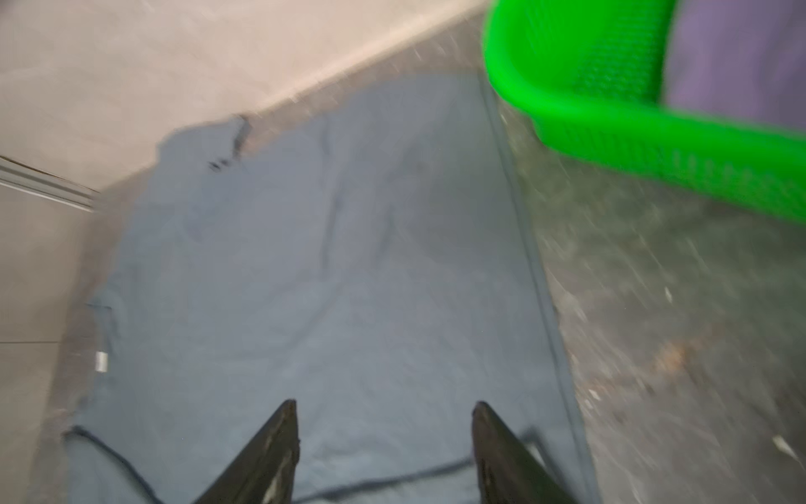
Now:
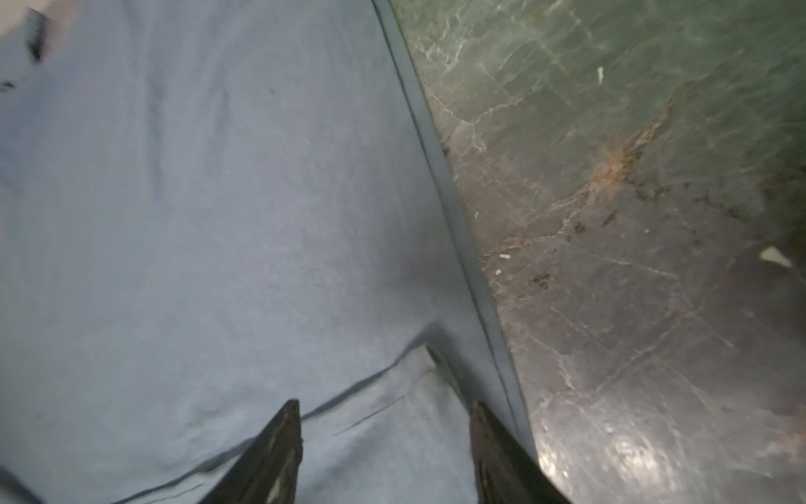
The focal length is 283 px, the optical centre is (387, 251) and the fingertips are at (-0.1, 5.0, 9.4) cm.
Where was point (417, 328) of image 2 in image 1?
[523, 429]
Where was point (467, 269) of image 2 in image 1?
[564, 394]
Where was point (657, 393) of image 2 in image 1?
out of view
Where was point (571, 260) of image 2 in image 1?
[641, 409]
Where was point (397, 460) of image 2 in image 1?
out of view
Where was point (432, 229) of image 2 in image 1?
[540, 360]
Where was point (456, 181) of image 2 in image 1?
[561, 331]
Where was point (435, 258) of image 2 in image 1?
[542, 381]
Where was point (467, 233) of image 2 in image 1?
[567, 370]
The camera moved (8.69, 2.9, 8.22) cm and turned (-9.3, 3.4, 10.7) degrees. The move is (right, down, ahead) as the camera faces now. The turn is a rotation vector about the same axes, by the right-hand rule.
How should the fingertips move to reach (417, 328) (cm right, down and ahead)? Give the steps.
Same point in image 1: (523, 429)
Lens distortion: small
Without the rotation = (523, 429) rotated by (9.3, -3.4, -10.7) degrees = (517, 344)
Shift in x = 517 − 417 = 100 px
Pixels from centre = 517 − 387 = 130 px
Depth = (focal length × move right − pixels from centre × move ahead) / shift = (283 × 8.69 − 130 × 8.22) / 100 = (2459.27 − 1068.6) / 100 = 1390.67 / 100 = 13.9 cm
Right of the camera ≈ 1.5 cm
Down from the camera ≈ 3.5 cm
Offset = (right, down, depth) − fingertips = (1.5, 3.5, 13.9) − (-0.1, 5.0, 9.4) = (1.6, -1.5, 4.5) cm
Between the fingers? no
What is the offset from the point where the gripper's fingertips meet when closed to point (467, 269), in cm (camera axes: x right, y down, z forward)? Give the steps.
Same point in image 1: (564, 394)
Lens distortion: small
Without the rotation = (564, 394) rotated by (9.3, -3.4, -10.7) degrees = (550, 307)
Shift in x = 550 − 467 = 83 px
Pixels from centre = 550 − 387 = 163 px
Depth = (focal length × move right − pixels from centre × move ahead) / shift = (283 × 8.69 − 163 × 8.22) / 83 = (2459.27 − 1339.86) / 83 = 1119.41 / 83 = 13.5 cm
Right of the camera = (x − centre x) × depth / focal length = (467 − 387) × 13.5 / 283 = 3.8 cm
Down from the camera = (y − centre y) × depth / focal length = (269 − 251) × 13.5 / 283 = 0.9 cm
Offset = (right, down, depth) − fingertips = (3.8, 0.9, 13.5) − (-0.1, 5.0, 9.4) = (3.9, -4.1, 4.1) cm
Between the fingers? no
